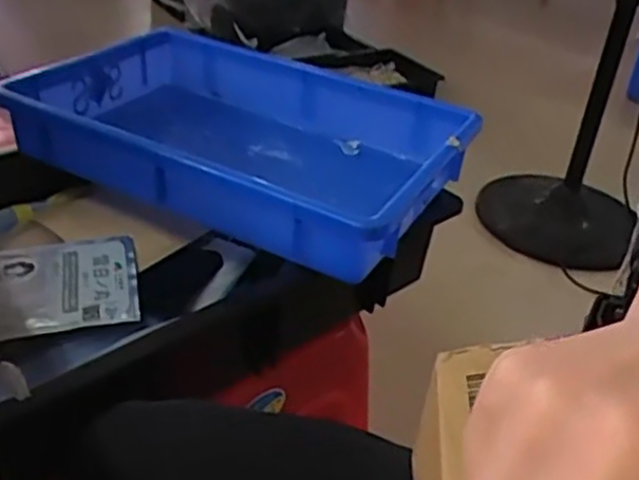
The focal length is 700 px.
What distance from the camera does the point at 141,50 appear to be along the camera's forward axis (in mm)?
694

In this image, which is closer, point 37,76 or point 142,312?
point 142,312

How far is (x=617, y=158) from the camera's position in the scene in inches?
69.23

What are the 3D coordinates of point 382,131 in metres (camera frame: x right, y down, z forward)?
(0.062, -0.107, 0.693)

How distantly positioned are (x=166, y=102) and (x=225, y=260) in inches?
8.81

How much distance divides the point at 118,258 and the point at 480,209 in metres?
1.278

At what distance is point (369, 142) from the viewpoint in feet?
2.285

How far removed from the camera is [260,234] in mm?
517

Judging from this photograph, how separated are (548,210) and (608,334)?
1.609m

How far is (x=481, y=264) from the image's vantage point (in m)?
1.607

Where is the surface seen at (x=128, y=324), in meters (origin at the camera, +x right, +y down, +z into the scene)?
(-0.146, 0.064, 0.528)

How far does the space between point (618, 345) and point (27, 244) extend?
20.38 inches

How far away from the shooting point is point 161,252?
1.939ft

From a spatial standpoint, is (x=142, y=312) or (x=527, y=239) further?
(x=527, y=239)

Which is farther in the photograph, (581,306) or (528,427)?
(581,306)

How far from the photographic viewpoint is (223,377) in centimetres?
51.9

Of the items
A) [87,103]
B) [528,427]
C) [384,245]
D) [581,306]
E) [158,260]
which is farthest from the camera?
[581,306]

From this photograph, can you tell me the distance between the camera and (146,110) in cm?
70.6

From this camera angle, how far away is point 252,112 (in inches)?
28.11

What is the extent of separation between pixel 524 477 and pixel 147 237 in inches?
19.44

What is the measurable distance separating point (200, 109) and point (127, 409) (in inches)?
16.30

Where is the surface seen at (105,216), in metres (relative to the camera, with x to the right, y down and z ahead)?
(-0.187, -0.021, 0.605)

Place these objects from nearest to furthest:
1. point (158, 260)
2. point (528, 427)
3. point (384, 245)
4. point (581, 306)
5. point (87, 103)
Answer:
point (528, 427) → point (384, 245) → point (158, 260) → point (87, 103) → point (581, 306)
